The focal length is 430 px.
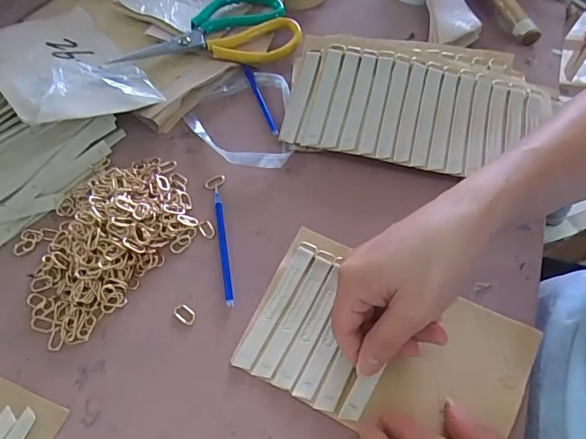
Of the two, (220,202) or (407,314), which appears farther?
(220,202)

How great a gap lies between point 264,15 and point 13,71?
0.25 m

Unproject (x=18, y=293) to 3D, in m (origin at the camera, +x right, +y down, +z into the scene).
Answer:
(-0.203, 0.055, 0.322)

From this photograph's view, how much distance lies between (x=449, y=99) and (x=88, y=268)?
1.091 ft

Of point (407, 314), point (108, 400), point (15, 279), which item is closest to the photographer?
point (407, 314)

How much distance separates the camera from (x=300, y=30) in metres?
0.47

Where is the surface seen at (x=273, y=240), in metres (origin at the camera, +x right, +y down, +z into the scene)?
(-0.016, 0.017, 0.353)

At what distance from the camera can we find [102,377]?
0.963 ft

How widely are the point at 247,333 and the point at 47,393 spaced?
5.35 inches

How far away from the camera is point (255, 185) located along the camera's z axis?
1.227 feet

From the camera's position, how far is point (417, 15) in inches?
20.02

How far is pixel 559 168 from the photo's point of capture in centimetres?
26.5

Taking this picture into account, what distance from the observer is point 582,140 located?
0.28 meters

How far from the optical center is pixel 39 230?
0.35 meters

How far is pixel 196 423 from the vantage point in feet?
0.92

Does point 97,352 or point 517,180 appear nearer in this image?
point 517,180

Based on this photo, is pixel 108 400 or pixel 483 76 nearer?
pixel 108 400

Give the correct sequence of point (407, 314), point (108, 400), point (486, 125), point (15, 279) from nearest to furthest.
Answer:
point (407, 314) < point (108, 400) < point (15, 279) < point (486, 125)

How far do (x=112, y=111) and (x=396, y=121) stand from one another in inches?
9.77

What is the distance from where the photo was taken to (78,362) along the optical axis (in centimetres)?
29.7

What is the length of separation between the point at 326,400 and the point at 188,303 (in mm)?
121

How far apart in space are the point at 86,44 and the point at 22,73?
86 mm

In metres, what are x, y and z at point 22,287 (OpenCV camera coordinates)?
(-0.202, 0.051, 0.324)
